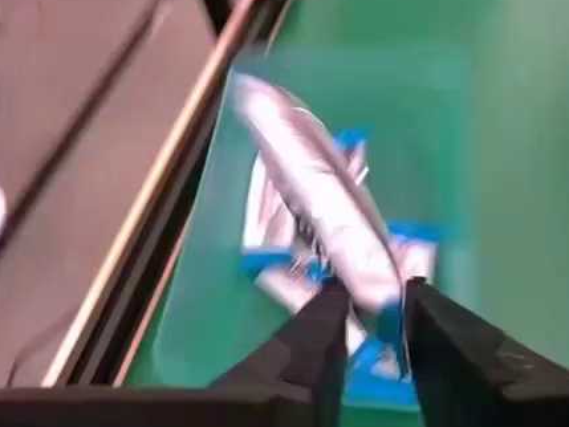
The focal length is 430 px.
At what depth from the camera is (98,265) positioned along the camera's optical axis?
1.33 metres

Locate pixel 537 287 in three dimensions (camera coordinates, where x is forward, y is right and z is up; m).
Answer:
(0.216, 0.137, -0.040)

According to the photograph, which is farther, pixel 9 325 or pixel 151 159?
pixel 151 159

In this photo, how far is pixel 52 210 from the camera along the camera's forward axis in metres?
1.48

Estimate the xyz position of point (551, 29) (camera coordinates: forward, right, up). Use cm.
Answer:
(29.7, 19.7, 13.6)

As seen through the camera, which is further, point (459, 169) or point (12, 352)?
point (12, 352)

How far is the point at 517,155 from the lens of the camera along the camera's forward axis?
0.26 metres

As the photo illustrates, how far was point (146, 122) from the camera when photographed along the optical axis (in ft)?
5.21

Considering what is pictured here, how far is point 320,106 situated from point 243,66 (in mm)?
53

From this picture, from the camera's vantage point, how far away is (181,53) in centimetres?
173.3

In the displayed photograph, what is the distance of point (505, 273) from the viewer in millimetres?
223

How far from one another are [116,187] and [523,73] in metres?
1.38

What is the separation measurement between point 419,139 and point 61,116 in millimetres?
1720

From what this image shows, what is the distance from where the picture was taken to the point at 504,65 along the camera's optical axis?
291 mm

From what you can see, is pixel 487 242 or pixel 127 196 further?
pixel 127 196

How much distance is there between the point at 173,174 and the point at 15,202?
58.69 inches

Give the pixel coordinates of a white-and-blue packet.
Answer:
(321, 212)

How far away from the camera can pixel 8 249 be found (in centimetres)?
143.9
